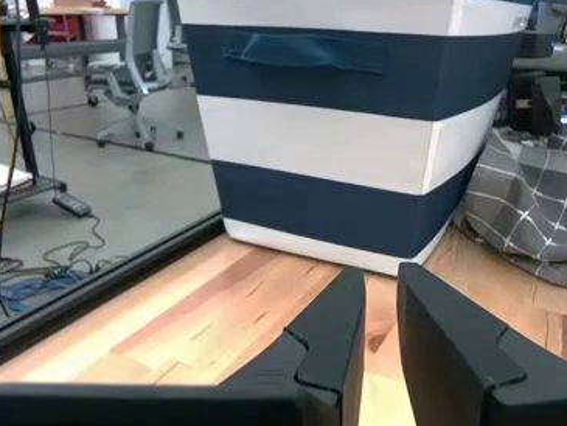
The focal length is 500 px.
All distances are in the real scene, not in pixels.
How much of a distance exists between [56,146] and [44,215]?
1.501 metres

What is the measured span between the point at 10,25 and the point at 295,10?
276.3 cm

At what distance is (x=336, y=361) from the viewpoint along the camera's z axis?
65 millimetres

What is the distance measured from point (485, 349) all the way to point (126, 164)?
4105 mm

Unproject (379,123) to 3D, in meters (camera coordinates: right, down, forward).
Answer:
(0.080, -0.074, 0.411)

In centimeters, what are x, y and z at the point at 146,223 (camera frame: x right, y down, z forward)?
(-76.3, 5.6, 294.9)

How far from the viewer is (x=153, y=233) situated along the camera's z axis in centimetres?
281.7

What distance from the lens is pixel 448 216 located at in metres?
0.517

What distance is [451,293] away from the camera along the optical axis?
0.283ft

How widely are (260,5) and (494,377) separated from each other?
0.411 metres

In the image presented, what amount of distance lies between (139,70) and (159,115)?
0.702 meters

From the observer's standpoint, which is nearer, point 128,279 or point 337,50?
point 337,50

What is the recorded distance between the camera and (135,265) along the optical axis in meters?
0.499

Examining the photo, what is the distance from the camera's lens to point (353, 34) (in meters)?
0.388

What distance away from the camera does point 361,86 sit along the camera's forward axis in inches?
15.91

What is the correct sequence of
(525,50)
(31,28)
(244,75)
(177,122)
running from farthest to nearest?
(177,122) > (31,28) > (525,50) > (244,75)

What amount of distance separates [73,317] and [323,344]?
419 mm

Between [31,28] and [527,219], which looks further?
[31,28]

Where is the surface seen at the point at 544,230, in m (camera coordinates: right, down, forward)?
(0.249, 0.017, 0.457)

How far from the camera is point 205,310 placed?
44.7 centimetres

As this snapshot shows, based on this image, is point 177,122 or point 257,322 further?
point 177,122

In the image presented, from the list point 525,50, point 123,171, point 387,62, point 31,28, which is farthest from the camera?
point 123,171

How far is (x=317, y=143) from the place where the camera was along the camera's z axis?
0.450 metres
